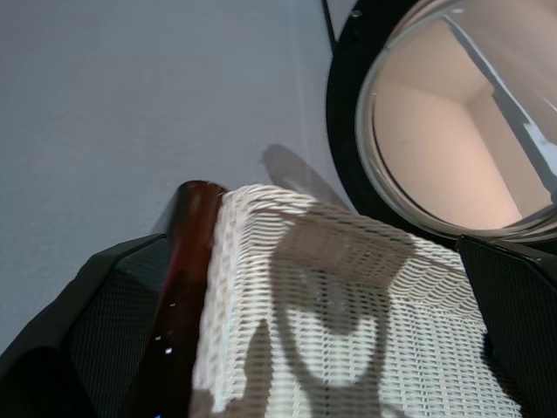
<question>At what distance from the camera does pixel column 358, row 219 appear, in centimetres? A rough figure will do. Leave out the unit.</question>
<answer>24</answer>
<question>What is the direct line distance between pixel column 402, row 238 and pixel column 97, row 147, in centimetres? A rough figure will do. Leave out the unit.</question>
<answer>59</answer>
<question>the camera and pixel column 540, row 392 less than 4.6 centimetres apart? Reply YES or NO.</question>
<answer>NO.</answer>
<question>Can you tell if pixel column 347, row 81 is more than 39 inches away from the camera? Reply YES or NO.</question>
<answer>NO.</answer>
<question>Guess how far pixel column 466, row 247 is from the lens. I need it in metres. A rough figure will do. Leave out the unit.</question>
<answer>0.10</answer>
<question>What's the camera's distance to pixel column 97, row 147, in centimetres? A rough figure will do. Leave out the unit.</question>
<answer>63</answer>
